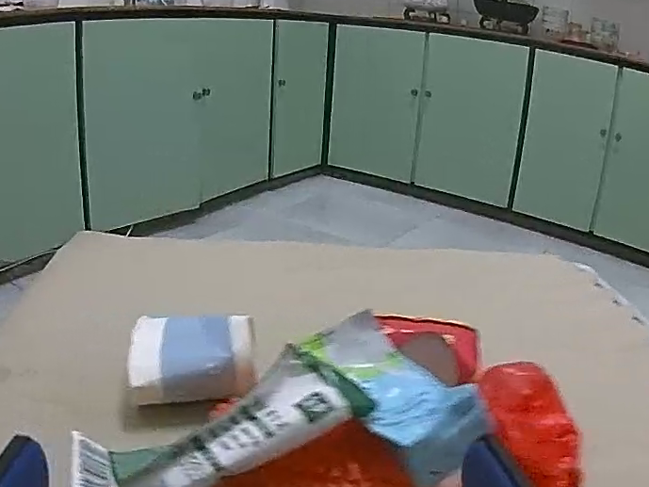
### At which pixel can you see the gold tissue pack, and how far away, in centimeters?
I can't answer that: there isn't a gold tissue pack in the photo.

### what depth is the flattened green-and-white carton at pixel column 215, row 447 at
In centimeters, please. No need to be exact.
25 centimeters

